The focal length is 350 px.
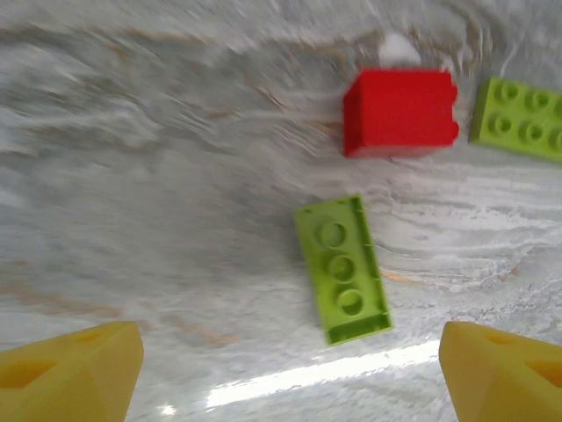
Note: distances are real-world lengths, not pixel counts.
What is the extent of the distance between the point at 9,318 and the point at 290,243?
13.5 cm

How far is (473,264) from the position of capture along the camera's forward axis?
0.17 m

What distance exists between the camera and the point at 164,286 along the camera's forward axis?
163mm

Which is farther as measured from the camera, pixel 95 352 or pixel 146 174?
pixel 146 174

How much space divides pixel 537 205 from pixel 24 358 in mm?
216

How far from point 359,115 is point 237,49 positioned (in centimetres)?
7.1

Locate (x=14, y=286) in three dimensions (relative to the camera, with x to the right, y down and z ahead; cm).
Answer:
(-12.6, 3.5, 15.8)

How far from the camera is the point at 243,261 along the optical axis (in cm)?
16.6

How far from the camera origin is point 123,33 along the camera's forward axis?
6.40 inches

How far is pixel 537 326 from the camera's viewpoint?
0.18 m

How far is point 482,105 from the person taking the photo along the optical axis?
16.9 cm

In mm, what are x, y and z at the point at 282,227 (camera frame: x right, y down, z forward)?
(-1, 8, 167)

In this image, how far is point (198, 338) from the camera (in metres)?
0.16

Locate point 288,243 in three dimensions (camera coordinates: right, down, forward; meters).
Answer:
(0.002, 0.015, 0.167)

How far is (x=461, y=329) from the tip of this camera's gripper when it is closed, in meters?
0.04

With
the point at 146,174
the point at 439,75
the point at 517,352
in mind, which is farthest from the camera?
the point at 146,174

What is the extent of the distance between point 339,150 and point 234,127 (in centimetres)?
5.2

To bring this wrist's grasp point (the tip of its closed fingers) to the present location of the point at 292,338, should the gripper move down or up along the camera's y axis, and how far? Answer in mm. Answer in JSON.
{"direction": "down", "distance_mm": 27}

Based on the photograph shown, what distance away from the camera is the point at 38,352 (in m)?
0.07

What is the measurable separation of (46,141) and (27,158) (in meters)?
0.01

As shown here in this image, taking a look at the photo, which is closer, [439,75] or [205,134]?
[439,75]

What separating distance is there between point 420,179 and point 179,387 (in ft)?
0.51

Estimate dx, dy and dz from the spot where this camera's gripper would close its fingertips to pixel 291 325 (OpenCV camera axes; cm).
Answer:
(0.2, 2.0, 7.4)

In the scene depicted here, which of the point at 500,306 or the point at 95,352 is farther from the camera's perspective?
the point at 500,306

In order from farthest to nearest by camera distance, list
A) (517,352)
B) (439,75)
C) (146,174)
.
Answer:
(146,174), (439,75), (517,352)

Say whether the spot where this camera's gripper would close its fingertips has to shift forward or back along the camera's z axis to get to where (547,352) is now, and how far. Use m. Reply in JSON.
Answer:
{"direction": "back", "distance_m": 0.022}

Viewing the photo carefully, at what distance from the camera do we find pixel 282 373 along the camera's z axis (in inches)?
6.56
